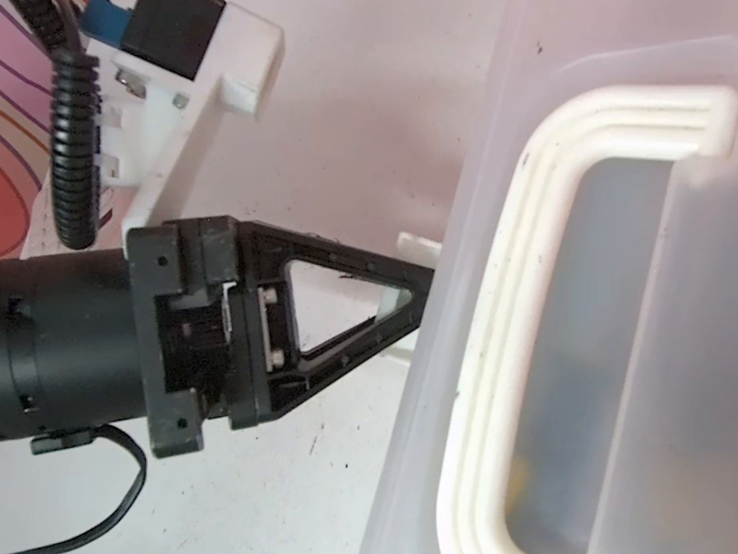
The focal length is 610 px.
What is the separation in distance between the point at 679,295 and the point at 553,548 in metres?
0.065

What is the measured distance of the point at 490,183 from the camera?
168 mm

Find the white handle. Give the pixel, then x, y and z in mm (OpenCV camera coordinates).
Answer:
(501, 329), at (35, 13, 157)

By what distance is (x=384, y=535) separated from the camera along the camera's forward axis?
16.6 centimetres

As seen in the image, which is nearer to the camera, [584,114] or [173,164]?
[584,114]

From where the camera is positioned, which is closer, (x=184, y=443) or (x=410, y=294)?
(x=184, y=443)

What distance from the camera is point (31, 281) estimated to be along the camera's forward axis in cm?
22.8

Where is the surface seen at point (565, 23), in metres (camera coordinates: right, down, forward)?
(0.054, -0.066, 0.160)

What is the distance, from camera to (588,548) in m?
0.135

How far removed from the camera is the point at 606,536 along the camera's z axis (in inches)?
5.22

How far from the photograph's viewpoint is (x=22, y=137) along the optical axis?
2.221 ft

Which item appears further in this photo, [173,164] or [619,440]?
[173,164]

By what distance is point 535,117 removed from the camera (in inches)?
6.37

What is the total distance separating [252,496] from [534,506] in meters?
0.267

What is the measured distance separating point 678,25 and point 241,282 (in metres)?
0.154

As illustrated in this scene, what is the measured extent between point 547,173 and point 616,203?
0.066 ft

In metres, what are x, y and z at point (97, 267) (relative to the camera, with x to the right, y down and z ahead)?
(-0.084, -0.003, 0.229)

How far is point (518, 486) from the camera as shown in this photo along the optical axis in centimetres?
15.5
